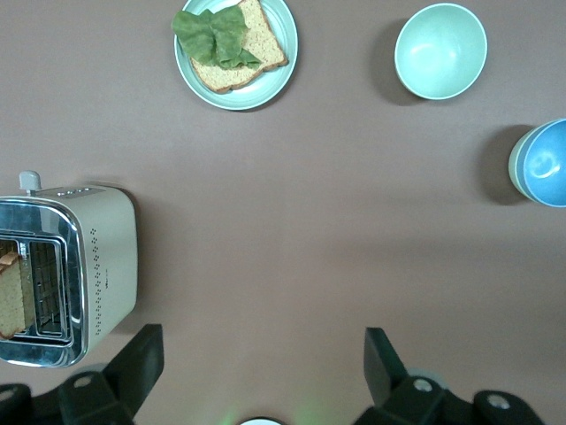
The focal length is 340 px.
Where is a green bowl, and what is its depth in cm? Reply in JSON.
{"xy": [440, 49], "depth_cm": 54.9}
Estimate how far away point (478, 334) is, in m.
0.645
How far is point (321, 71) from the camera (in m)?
0.571
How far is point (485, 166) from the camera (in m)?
0.588
